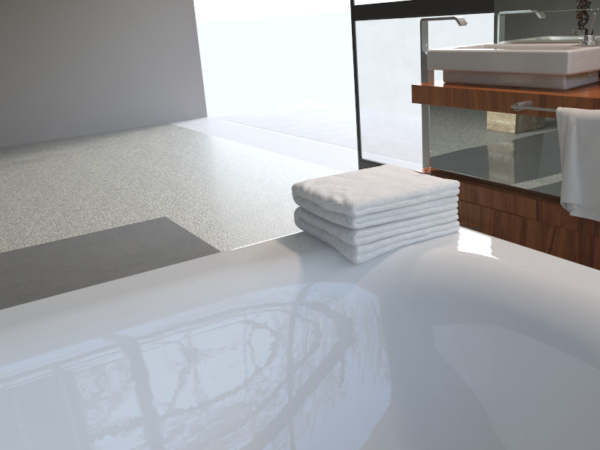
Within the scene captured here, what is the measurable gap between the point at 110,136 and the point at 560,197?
17.4ft

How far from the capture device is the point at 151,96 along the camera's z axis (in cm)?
721

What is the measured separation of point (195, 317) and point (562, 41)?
214 centimetres

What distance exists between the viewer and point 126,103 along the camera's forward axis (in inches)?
279

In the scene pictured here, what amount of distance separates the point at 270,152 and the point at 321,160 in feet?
1.97

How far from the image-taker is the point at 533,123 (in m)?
2.42

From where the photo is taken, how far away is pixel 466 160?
2776 mm

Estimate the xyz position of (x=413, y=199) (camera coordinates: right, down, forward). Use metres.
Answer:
(0.26, -0.06, 1.48)

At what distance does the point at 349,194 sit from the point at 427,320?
34 cm

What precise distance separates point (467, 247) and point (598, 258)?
104cm

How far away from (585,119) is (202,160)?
3558 mm

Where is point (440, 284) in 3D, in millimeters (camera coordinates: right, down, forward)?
(306, 129, 1394)

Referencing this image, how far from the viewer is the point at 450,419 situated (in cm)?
135

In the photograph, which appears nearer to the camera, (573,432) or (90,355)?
(573,432)

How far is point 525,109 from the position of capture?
2.38m

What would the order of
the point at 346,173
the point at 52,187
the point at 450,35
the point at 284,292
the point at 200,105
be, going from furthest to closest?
1. the point at 200,105
2. the point at 450,35
3. the point at 52,187
4. the point at 346,173
5. the point at 284,292

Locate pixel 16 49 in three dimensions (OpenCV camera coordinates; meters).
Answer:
(-2.81, -1.73, 6.42)

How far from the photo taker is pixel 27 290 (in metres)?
2.78

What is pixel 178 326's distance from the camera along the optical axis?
1.33m

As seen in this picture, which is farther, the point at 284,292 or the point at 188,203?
the point at 188,203

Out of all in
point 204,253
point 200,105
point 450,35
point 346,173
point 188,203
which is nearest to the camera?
point 346,173

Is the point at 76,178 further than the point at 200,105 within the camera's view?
No

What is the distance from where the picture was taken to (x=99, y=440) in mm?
1240
